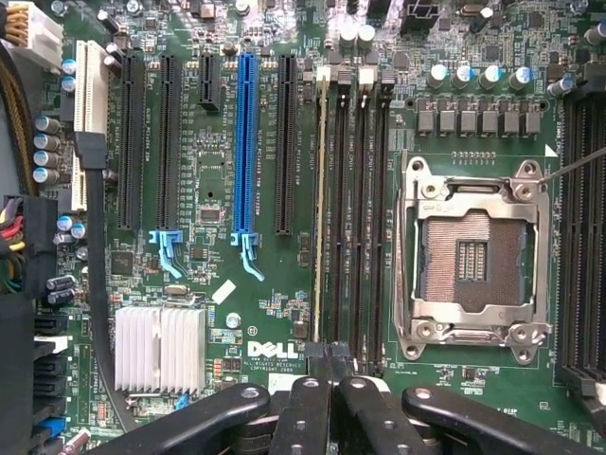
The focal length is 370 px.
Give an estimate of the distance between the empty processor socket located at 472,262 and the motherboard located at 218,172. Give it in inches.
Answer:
roughly 5.4 inches
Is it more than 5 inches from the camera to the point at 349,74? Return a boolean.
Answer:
true
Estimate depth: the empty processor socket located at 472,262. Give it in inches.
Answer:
roughly 7.3 inches
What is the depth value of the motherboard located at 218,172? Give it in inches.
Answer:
roughly 7.7 inches
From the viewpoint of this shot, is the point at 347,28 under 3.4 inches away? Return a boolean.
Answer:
false
